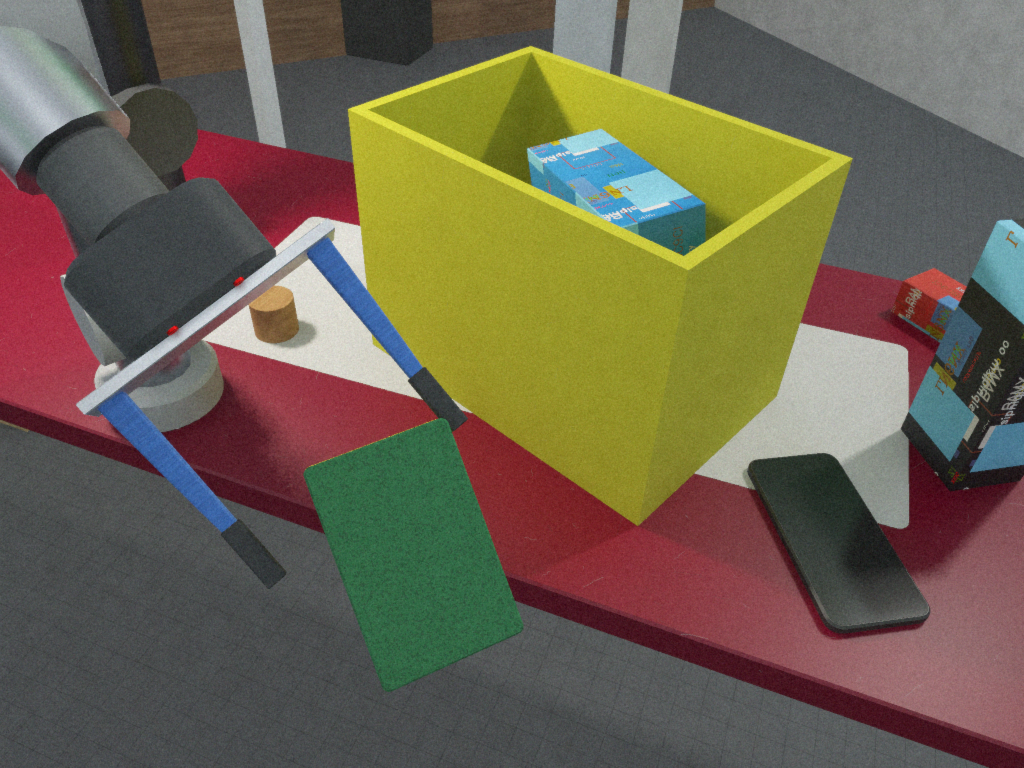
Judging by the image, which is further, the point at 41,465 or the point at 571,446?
the point at 41,465

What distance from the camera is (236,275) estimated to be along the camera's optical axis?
351 millimetres

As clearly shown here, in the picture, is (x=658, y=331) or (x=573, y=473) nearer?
(x=658, y=331)

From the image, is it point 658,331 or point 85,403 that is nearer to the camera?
point 85,403

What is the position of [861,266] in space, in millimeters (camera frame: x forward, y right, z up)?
(2346, 994, 334)

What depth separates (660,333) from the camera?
49.3 centimetres

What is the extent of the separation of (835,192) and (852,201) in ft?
7.482

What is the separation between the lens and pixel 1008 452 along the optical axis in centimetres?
61.4

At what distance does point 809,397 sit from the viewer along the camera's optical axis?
0.712 m

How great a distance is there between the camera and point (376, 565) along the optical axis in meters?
0.358

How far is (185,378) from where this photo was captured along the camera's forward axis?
2.153 feet

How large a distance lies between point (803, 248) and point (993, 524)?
0.826 feet

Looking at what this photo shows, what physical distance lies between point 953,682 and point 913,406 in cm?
23.1

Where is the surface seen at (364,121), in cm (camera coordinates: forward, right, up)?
(60.0, -10.7, 19.1)

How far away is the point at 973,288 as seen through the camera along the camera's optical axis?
58.5 cm

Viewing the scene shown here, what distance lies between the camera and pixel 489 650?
139.7 cm

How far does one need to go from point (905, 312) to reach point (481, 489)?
46.5 cm
